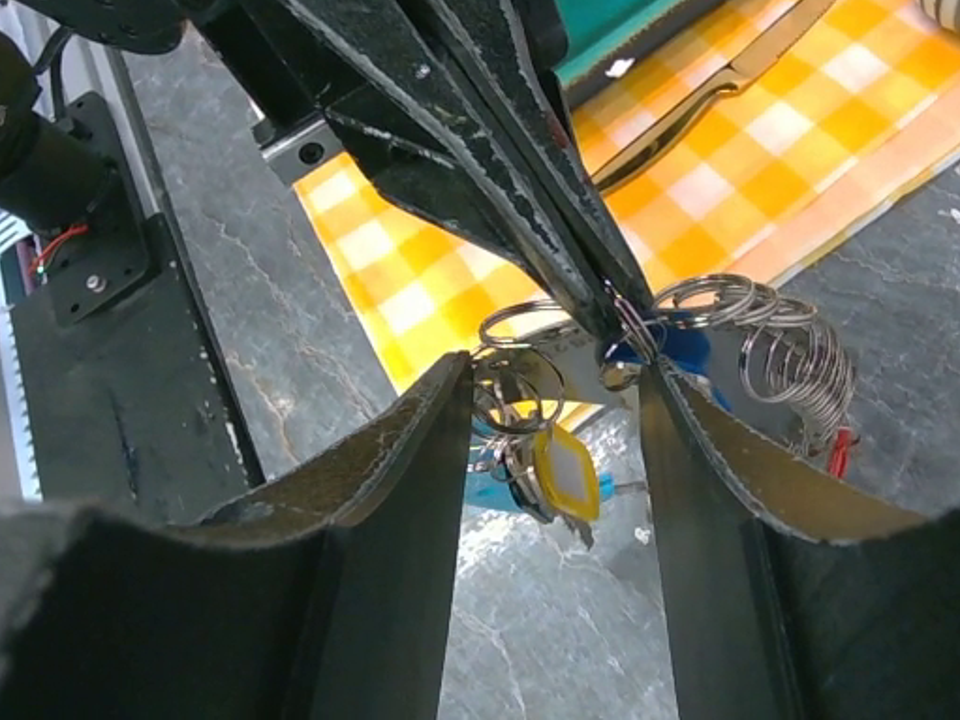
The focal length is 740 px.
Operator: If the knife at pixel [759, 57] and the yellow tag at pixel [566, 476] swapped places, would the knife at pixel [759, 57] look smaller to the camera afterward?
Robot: no
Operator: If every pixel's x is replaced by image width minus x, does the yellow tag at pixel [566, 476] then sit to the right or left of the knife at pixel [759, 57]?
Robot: right
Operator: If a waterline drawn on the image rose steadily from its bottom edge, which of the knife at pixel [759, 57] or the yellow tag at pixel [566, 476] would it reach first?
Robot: the yellow tag
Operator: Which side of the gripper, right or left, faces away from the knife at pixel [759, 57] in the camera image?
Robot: left
